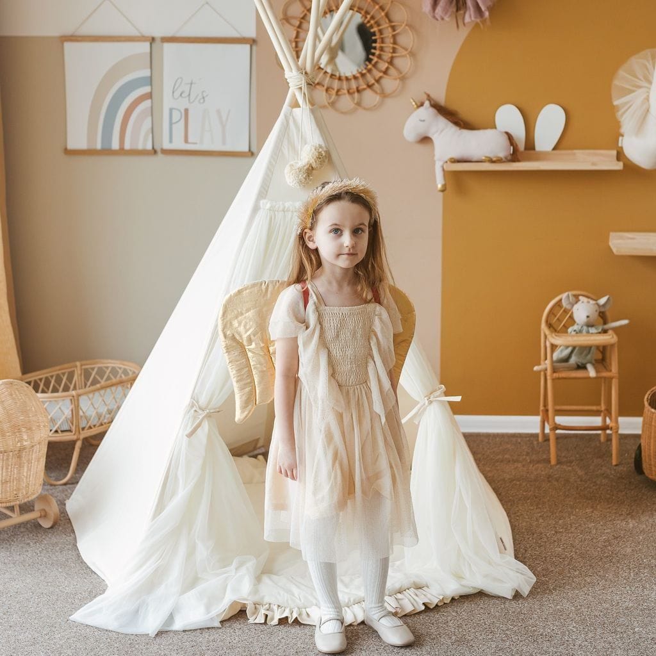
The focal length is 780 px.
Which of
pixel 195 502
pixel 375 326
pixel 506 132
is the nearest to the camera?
pixel 375 326

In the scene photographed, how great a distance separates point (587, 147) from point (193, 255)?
6.32 ft

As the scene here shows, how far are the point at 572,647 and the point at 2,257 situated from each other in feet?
8.81

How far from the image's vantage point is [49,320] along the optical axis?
153 inches

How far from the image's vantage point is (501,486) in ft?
10.3

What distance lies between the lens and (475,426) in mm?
3873

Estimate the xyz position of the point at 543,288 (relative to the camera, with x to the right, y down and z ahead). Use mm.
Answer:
(1033, -189, 3736)

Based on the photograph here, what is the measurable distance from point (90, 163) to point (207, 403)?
186cm

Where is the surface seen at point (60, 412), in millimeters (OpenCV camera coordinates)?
(-1119, 353, 3264)

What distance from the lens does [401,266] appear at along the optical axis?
376cm

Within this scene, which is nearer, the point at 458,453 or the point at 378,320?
the point at 378,320

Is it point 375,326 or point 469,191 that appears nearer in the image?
point 375,326

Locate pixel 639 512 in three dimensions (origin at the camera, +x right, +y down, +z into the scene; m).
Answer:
(1.16, 0.69, 2.90)

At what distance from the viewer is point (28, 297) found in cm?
387

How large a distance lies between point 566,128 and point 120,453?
7.93 ft

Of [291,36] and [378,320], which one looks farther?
[291,36]

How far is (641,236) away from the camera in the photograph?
138 inches

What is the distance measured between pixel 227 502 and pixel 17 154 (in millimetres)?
2253

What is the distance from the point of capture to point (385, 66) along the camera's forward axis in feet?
11.7

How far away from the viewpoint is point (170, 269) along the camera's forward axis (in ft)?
12.6

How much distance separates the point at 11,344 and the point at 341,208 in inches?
81.2

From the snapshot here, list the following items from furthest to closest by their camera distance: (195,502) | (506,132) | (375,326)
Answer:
(506,132) > (195,502) > (375,326)

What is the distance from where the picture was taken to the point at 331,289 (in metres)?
1.99
